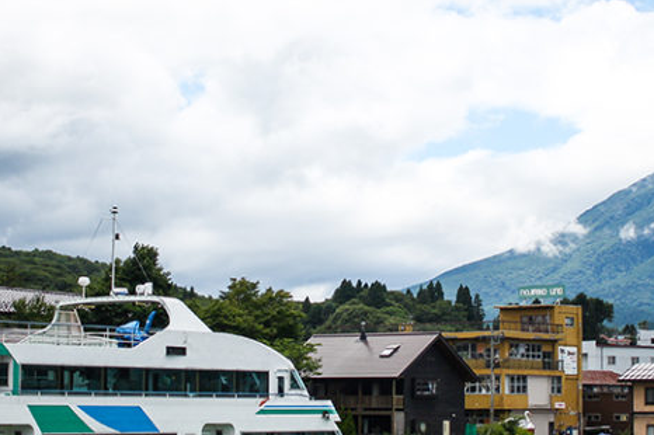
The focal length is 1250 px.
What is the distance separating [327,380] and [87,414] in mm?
37045

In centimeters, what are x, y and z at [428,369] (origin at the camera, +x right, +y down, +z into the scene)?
(624, 933, 7621)

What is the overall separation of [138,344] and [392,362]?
34878mm

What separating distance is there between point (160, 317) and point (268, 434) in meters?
7.65

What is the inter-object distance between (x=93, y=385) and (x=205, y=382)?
4.49m

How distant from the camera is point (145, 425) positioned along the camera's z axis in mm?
41415

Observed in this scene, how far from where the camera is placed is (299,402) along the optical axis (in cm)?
4635

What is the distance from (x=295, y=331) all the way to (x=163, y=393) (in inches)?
1109

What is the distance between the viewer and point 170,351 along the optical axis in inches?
1677

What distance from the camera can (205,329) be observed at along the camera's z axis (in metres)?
44.8

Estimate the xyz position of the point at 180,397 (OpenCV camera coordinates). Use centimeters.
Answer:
(-496, 612, 4256)

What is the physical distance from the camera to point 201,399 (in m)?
43.2

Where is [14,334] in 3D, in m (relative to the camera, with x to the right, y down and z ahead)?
(-10.13, 3.81, 40.90)

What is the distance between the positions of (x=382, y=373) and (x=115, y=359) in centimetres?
3457

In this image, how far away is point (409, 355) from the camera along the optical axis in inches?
2969

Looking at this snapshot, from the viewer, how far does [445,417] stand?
3048 inches

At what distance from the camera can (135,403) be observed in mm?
41160

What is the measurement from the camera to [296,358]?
66801mm
